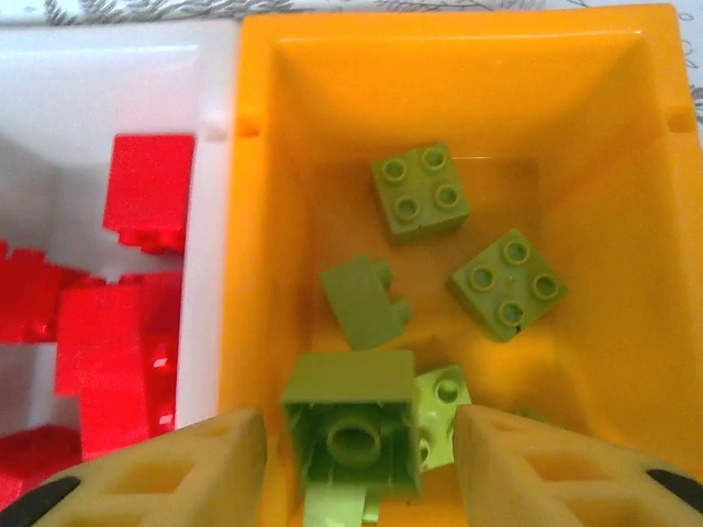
If each object's y is its pixel distance from the top edge of the image, which is farther from zero, the square green brick at (443, 390) or the green lego at (509, 286)?
The square green brick
To extend this photo's scene beyond the green lego at (509, 286), continuing away from the gripper, should I add canvas on the left or right edge?
Right
